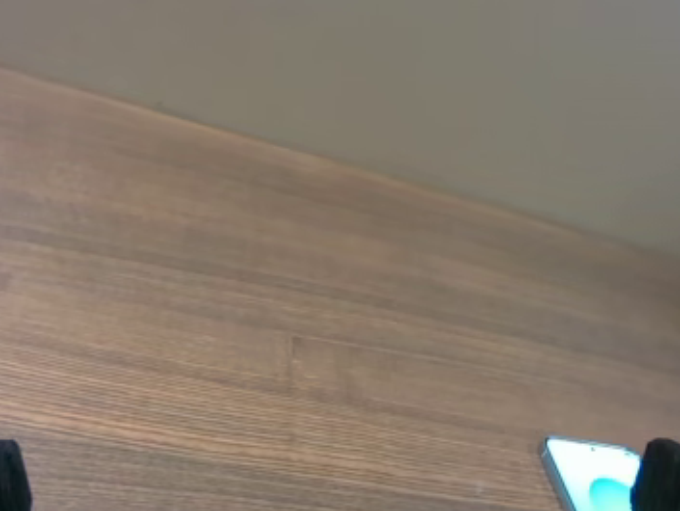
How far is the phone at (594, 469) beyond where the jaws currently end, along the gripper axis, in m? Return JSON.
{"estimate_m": 0.202}
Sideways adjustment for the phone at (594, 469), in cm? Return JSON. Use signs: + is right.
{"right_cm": 15.2}
